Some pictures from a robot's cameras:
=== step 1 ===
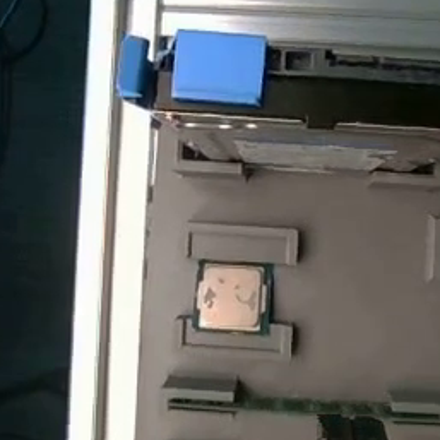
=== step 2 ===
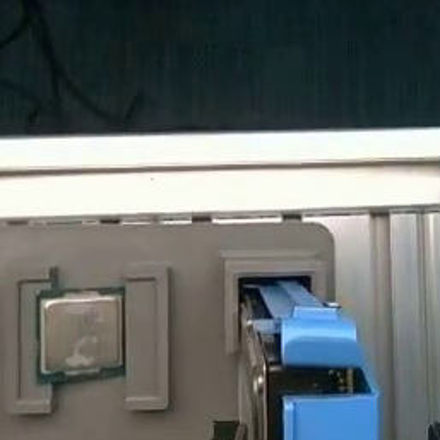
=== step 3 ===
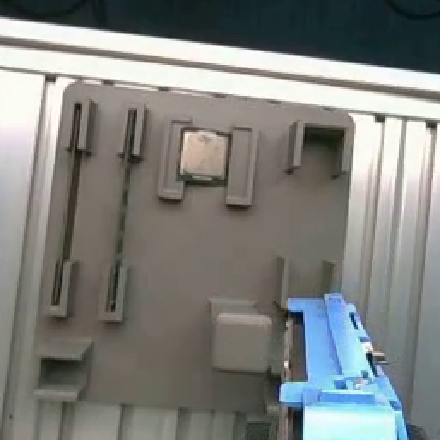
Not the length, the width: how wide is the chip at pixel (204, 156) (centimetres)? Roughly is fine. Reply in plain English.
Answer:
From the image, the width of the chip at pixel (204, 156) is estimated at 3 centimetres.
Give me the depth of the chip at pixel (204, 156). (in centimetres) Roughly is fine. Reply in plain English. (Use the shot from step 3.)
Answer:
The camera depth at the chip at pixel (204, 156) is 47 centimetres.
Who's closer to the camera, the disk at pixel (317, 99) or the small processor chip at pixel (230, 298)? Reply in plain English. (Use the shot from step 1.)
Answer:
Of the disk at pixel (317, 99) and the small processor chip at pixel (230, 298), nearest the camera position is the disk.
